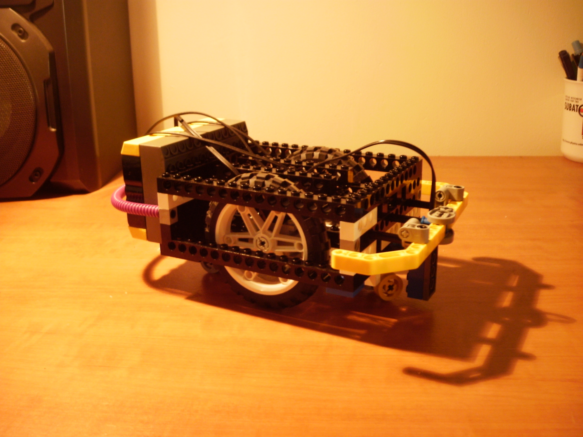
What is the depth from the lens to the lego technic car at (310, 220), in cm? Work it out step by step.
Opposite edges: (113, 194), (451, 239)
True size across the line of sight ≈ 22.0 cm
Size in the image = √((451 - 113)² + (239 - 194)²) = 341 px
Focal length ≈ 590 px
Distance = focal length × true size / size in the image = 590 × 22.0 / 341 = 38.1 cm
